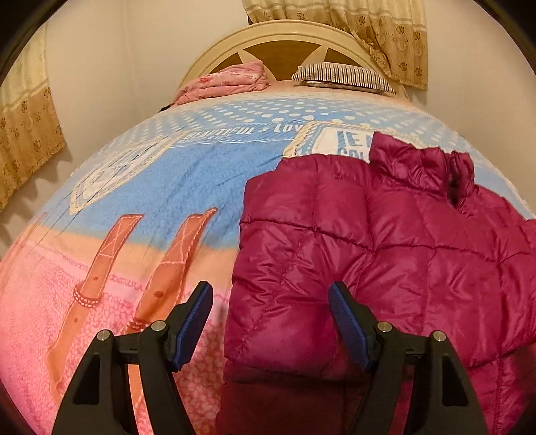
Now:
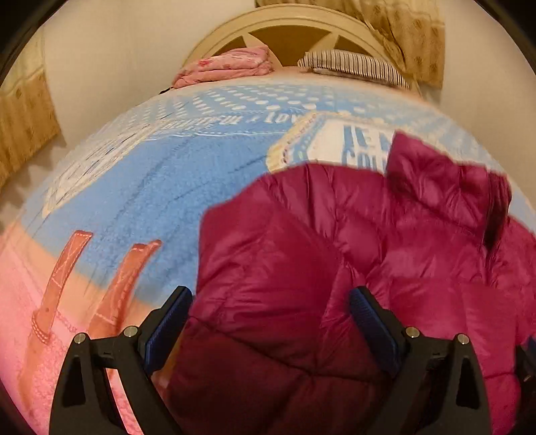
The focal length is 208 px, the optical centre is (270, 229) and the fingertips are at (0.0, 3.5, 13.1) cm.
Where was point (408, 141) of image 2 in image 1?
[383, 138]
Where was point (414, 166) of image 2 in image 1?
[387, 154]
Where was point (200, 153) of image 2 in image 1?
[228, 155]
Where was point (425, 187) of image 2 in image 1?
[397, 167]
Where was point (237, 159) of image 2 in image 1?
[260, 158]
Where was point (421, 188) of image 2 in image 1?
[393, 168]
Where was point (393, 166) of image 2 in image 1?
[373, 156]
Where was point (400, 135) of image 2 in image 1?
[377, 134]
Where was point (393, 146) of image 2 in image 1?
[373, 142]
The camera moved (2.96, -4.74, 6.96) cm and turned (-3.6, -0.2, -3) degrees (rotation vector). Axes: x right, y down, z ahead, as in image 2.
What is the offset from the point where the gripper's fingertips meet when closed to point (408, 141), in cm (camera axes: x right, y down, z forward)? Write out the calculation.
Same point in image 1: (383, 138)
Lens distortion: large, but it has little effect on this depth
Corrected for the turn = (383, 138) rotated by (3.6, 0.2, 3) degrees = (392, 128)
Disparity in x = 392 − 408 = -16 px
Pixels from centre = 392 − 270 = 122 px
Depth = (focal length × move right − pixels from centre × move ahead) / disparity = (208 × 2.96 − 122 × 6.96) / (-16) = (615.68 − 849.12) / (-16) = -233.44 / (-16) = 14.6 cm
Right of the camera ≈ 12.6 cm
Down from the camera ≈ -8.1 cm
Offset = (right, down, depth) − fingertips = (12.6, -8.1, 14.6) − (0.0, 3.5, 13.1) = (12.6, -11.6, 1.5) cm
Is that point where the fingertips would close? no
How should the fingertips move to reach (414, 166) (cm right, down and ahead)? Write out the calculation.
Same point in image 1: (387, 154)
Lens distortion: too large to triangulate
Depth ≈ 14.6 cm
Right of the camera ≈ 12.8 cm
Down from the camera ≈ -5.6 cm
Offset = (right, down, depth) − fingertips = (12.8, -5.6, 14.6) − (0.0, 3.5, 13.1) = (12.8, -9.1, 1.5) cm
Is that point where the fingertips would close? no
